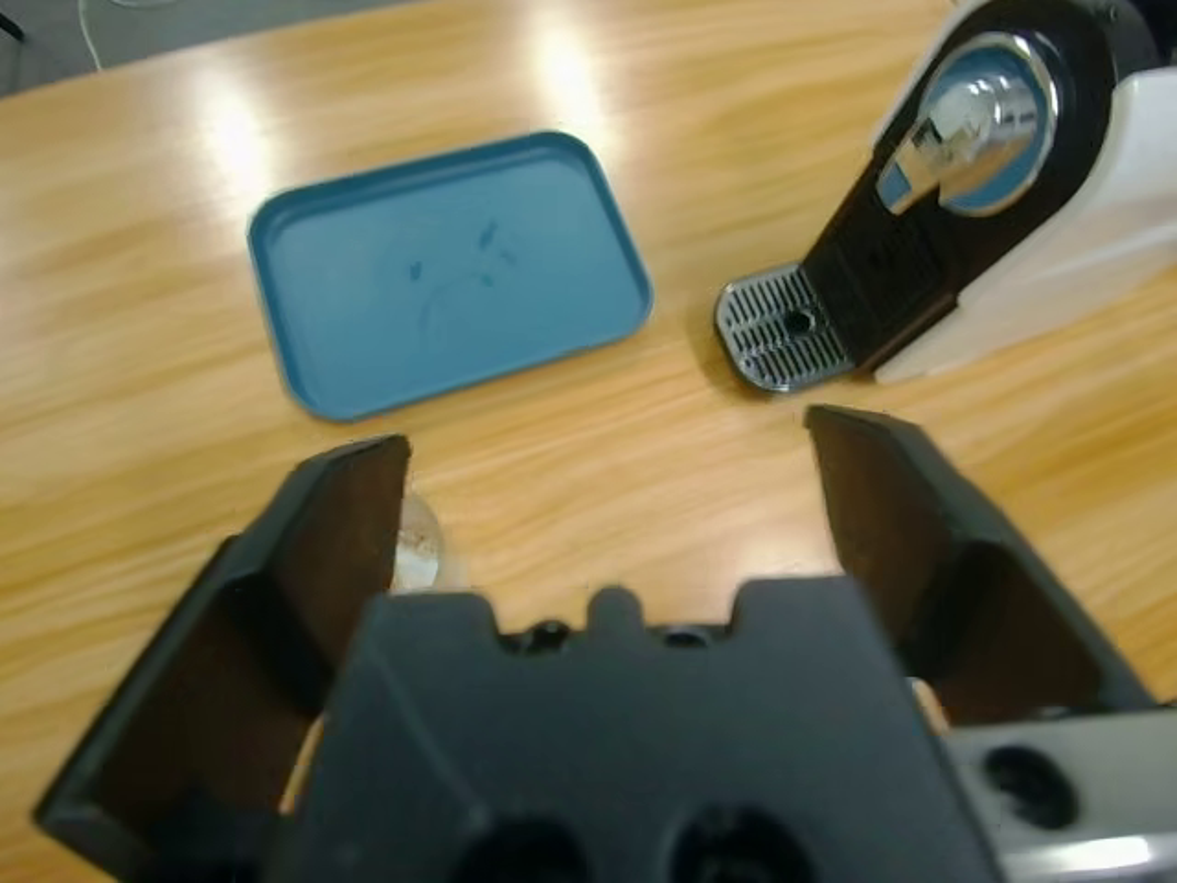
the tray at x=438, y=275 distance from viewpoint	36cm
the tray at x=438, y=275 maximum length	24cm
